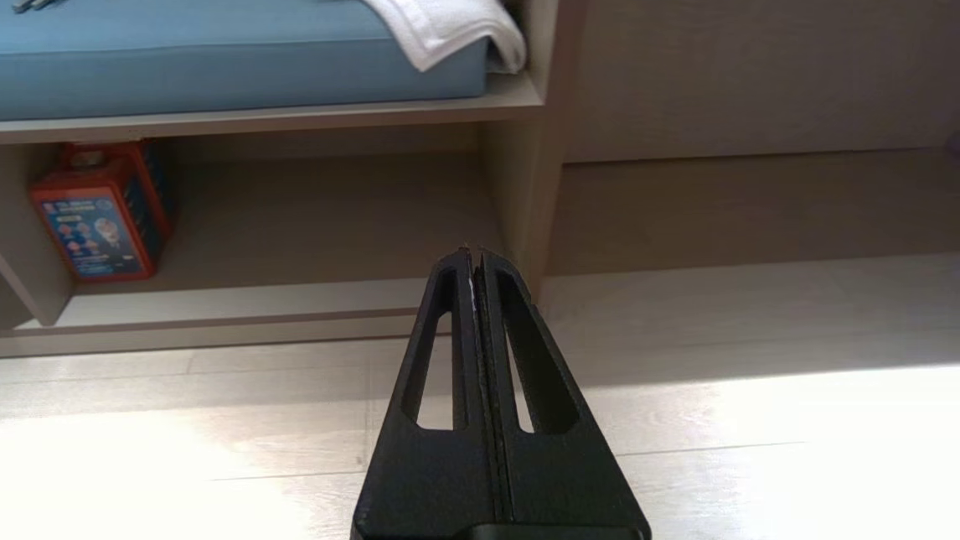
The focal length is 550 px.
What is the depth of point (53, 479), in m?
0.785
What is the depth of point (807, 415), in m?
0.848
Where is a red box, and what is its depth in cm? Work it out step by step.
Location: (90, 203)
Edges: (78, 169), (119, 279)
Apparent span = sqrt((119 - 78)**2 + (279 - 169)**2) = 117 px
True span ~ 19.6 cm
Distance = focal length * true span / apparent span = 550 * 19.6 / 117 = 92.1 cm
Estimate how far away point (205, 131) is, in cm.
68.8
